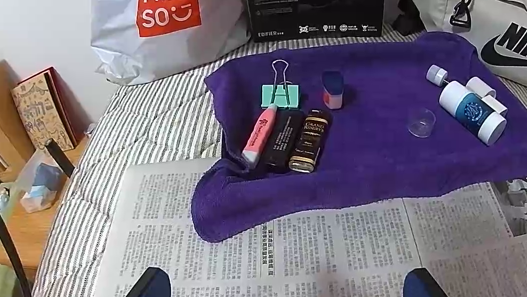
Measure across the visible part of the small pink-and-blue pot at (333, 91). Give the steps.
True span ≈ 4.3 cm
Edges: (333, 70), (333, 110)
Span in pixels = 110 − 70 = 40 px
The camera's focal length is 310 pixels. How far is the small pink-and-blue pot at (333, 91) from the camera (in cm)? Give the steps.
Distance = focal length × true span / span in pixels = 310 × 4.3 / 40 = 33.3 cm
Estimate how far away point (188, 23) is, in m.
0.34
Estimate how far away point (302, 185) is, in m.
0.23
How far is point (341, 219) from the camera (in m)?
0.25
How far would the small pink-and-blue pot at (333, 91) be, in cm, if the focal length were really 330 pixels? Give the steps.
Distance = focal length × true span / span in pixels = 330 × 4.3 / 40 = 35.5 cm
